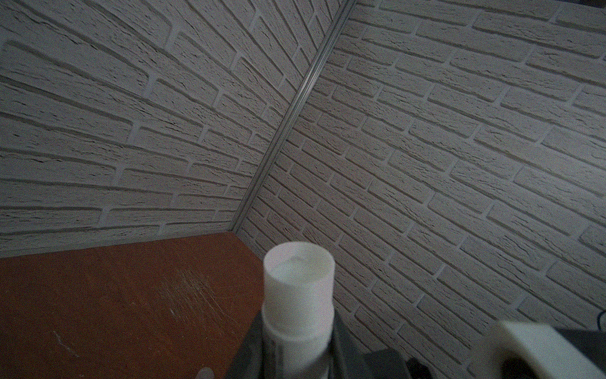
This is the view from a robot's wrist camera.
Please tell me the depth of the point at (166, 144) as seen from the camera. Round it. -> Around 49 centimetres.
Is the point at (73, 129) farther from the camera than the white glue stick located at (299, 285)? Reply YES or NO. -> YES
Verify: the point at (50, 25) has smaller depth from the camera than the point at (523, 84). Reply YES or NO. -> YES
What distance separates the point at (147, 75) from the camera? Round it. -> About 40 centimetres.
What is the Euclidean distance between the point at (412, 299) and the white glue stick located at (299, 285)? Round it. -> About 66 centimetres.
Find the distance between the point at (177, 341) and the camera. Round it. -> Depth: 37 centimetres.
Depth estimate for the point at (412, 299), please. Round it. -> The depth is 59 centimetres.
